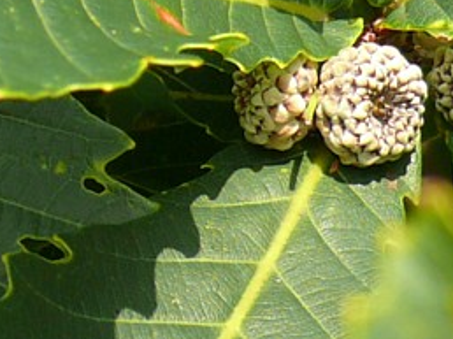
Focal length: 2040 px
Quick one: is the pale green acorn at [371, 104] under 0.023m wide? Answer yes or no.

yes

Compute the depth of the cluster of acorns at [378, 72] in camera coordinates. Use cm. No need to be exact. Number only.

24

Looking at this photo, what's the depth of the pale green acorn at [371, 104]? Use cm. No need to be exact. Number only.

24

